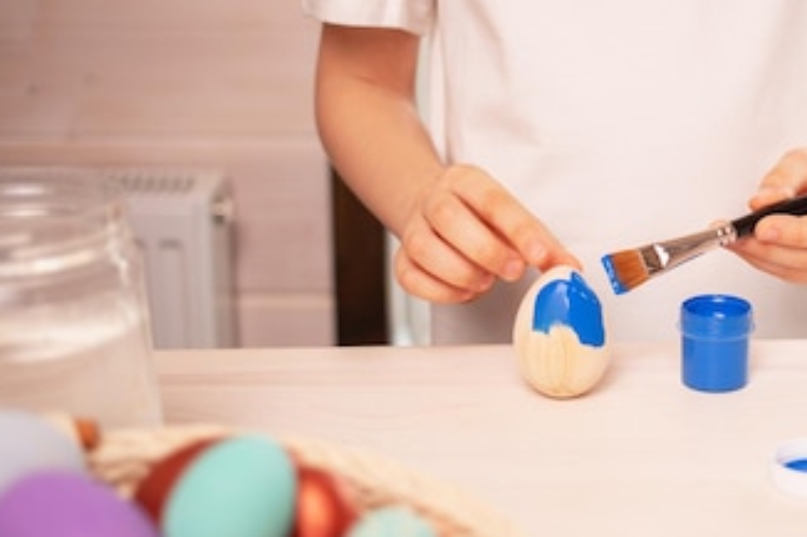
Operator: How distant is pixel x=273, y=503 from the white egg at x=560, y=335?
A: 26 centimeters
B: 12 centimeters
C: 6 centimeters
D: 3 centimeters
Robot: A
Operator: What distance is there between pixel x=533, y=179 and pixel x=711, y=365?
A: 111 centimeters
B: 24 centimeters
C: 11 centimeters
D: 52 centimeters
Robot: B
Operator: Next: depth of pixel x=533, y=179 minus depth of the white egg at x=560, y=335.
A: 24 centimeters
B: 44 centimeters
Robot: A
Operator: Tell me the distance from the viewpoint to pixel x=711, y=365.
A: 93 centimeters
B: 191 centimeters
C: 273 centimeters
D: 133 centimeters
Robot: A
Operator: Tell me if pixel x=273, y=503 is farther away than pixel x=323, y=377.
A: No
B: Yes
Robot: A
